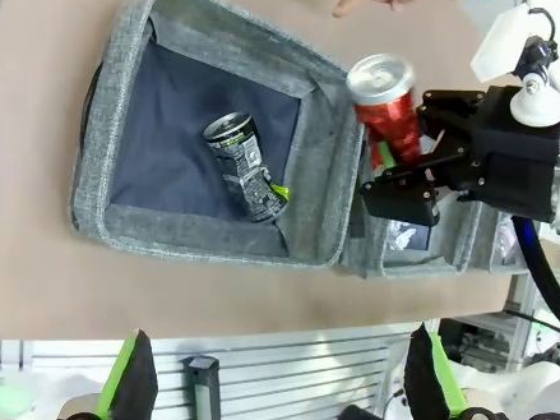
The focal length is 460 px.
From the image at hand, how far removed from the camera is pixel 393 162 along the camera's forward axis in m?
0.358

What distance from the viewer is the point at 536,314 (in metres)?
1.823

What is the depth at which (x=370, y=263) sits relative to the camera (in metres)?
0.583

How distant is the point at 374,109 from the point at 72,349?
1.525 ft

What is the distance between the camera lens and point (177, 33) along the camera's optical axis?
1.365 ft

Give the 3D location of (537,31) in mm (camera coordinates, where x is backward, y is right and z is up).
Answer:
(-249, 165, 114)

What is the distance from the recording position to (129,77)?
0.329 m

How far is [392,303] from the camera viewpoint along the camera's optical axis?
0.744 meters

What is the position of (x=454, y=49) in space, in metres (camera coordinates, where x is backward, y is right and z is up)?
(-0.789, 0.328, 0.300)

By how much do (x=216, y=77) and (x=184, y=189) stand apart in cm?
12.2

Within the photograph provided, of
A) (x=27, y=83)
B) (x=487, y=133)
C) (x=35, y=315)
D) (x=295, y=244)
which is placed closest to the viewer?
(x=487, y=133)

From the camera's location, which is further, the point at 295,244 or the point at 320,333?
the point at 320,333

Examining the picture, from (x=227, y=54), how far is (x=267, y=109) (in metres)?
0.083

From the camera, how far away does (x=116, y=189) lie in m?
0.413

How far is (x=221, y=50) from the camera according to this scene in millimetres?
453

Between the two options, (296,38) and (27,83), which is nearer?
(27,83)

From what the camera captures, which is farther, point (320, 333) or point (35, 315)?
point (320, 333)

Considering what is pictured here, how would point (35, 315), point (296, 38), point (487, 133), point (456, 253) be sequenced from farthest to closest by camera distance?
point (456, 253)
point (296, 38)
point (35, 315)
point (487, 133)

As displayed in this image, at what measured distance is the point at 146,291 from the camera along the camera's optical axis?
0.451 meters

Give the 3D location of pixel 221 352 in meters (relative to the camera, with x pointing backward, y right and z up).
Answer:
(-0.710, -0.092, -0.227)

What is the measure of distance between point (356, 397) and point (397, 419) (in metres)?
0.164

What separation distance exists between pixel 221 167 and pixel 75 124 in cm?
15.2

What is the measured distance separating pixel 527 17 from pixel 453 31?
1.964 ft
